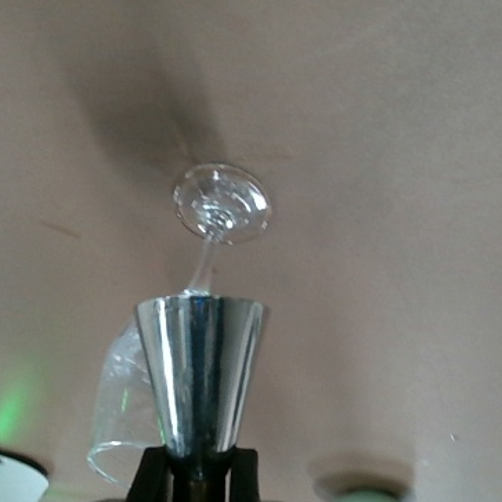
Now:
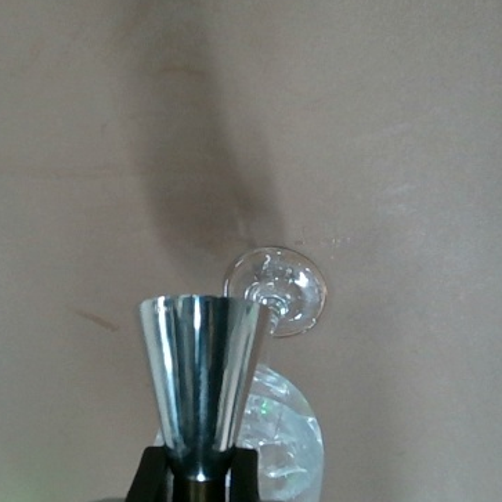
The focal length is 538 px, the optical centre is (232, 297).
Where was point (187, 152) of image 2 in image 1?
[120, 74]
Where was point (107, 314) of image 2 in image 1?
[67, 223]
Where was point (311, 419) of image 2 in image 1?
hidden
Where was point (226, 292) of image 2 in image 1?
[175, 204]
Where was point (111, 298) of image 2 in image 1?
[69, 209]
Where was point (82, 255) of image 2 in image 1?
[34, 171]
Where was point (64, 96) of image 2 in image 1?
out of view
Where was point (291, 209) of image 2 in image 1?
[229, 128]
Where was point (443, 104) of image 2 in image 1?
[374, 24]
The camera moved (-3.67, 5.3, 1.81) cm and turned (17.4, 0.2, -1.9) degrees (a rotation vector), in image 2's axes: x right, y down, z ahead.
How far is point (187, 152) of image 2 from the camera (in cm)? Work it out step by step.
Match in image 1: (120, 74)
Lens distortion: small
Without the rotation = (120, 74) rotated by (-17.4, -0.2, 1.9) degrees = (131, 245)
Shift in y = 245 - 152 = 93 px
Pixels from centre = 245 - 297 = -52 px
Depth = (focal length * move down - pixels from centre * move ahead) / shift = (538 * 5.3 - (-52) * 1.81) / 93 = (2851.4 - (-94.12)) / 93 = 2945.52 / 93 = 31.7 cm
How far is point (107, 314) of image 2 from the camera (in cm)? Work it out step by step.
Match in image 1: (67, 223)
Lens distortion: small
Without the rotation = (67, 223) rotated by (-17.4, -0.2, 1.9) degrees = (64, 382)
Shift in y = 382 - 314 = 68 px
Pixels from centre = 382 - 297 = 85 px
Depth = (focal length * move down - pixels from centre * move ahead) / shift = (538 * 5.3 - 85 * 1.81) / 68 = (2851.4 - 153.85) / 68 = 2697.55 / 68 = 39.7 cm
